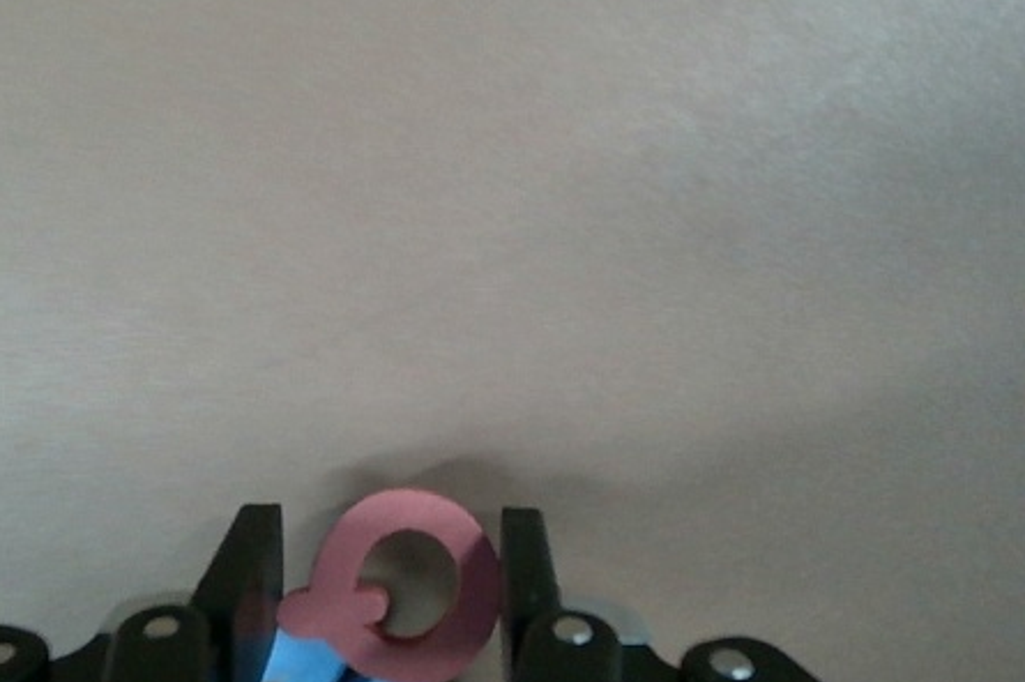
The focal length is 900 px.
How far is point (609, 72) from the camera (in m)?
0.18
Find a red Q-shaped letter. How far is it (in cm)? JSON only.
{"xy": [342, 611], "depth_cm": 14.6}
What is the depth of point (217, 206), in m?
0.18
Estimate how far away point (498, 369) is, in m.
0.17
